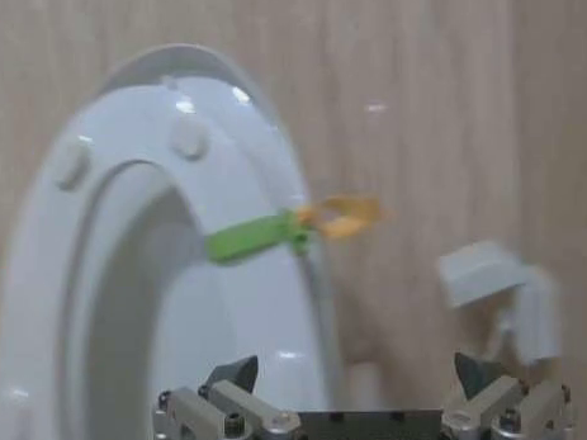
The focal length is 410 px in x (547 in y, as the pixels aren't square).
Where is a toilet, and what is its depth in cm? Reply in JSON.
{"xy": [119, 315], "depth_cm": 48.4}
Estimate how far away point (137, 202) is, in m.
0.471
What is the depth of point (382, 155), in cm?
72.6
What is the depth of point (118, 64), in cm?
73.8
